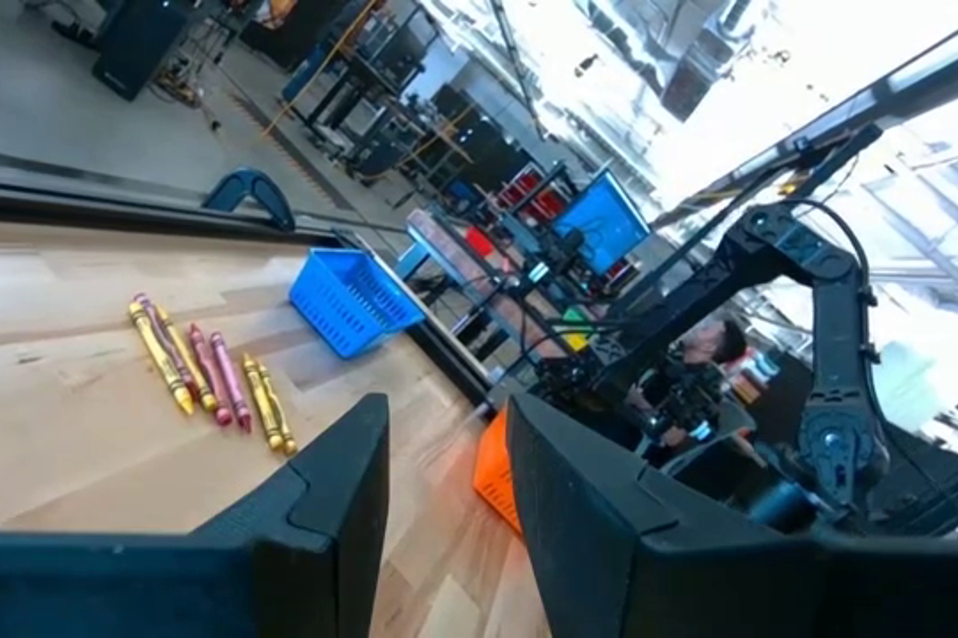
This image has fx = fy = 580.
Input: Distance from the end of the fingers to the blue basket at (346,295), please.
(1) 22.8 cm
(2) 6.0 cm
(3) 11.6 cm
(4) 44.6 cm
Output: (4)
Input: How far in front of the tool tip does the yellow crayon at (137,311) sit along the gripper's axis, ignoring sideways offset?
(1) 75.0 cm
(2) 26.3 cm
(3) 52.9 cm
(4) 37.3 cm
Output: (2)
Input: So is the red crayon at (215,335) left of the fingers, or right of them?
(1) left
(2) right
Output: (1)
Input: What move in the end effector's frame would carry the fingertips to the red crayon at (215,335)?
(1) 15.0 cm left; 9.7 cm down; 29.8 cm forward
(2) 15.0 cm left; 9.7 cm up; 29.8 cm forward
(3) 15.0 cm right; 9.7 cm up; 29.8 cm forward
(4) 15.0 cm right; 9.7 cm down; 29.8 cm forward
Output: (1)
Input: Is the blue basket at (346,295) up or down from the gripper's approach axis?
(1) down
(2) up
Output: (1)
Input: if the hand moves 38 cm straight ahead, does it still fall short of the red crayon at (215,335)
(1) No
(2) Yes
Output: (1)
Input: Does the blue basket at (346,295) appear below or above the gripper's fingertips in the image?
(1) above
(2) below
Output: (1)
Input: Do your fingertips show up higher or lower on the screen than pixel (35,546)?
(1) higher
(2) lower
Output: (1)
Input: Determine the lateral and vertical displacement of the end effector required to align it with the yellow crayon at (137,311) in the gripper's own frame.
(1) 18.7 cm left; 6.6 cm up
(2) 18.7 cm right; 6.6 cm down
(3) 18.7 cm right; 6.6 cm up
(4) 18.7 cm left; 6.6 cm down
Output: (4)
